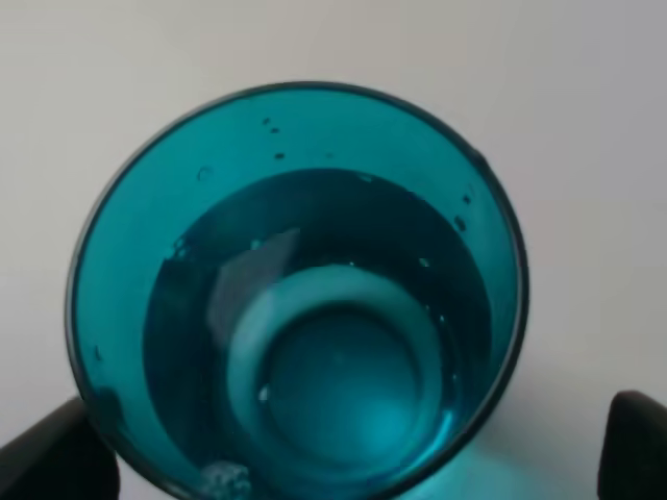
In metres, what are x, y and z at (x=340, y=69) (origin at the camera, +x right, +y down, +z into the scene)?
(0.001, -0.062, 0.215)

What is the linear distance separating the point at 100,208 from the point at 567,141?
14.5 centimetres

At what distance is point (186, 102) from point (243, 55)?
0.085ft

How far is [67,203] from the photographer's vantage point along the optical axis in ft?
0.686

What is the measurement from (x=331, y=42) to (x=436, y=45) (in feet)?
0.116

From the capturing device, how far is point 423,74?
211mm

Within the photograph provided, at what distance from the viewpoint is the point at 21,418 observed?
0.610ft

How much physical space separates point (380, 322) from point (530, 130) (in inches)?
3.16

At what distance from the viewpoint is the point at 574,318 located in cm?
17.9

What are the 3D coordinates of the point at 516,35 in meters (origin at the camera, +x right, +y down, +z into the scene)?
(0.059, -0.071, 0.211)

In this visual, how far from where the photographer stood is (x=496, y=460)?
0.170 metres

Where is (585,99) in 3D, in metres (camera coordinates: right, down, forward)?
(0.078, -0.048, 0.200)

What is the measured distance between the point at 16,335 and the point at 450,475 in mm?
135

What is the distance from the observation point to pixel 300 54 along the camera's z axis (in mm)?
219

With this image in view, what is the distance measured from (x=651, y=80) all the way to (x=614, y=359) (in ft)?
0.293

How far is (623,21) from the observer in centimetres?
20.7

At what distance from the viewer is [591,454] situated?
168 millimetres

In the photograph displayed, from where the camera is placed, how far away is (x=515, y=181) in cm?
19.4
